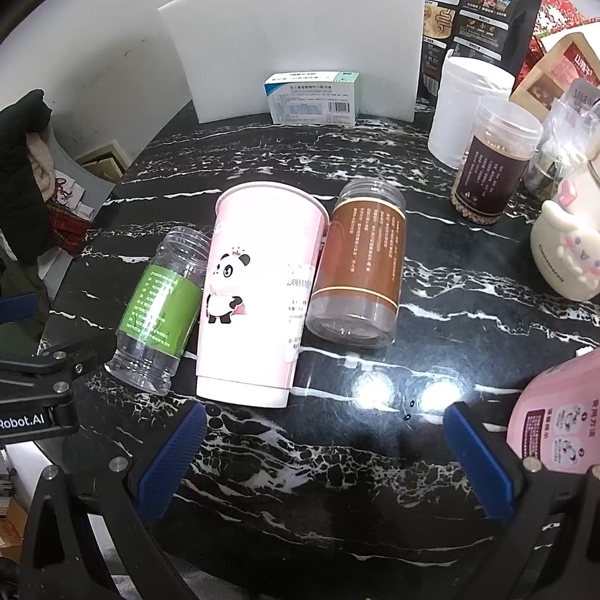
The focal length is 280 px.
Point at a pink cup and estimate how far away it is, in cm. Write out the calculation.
Location: (268, 232)
Opposite edges: (204, 285), (307, 301)
Size in the image = √((307 - 204)² + (301 - 285)²) = 104 px
Actual size ≈ 6.6 cm
Depth = focal length × actual size / size in the image = 280 × 6.6 / 104 = 17.8 cm
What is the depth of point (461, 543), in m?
0.15
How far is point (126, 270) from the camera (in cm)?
26.7
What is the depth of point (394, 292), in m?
0.17
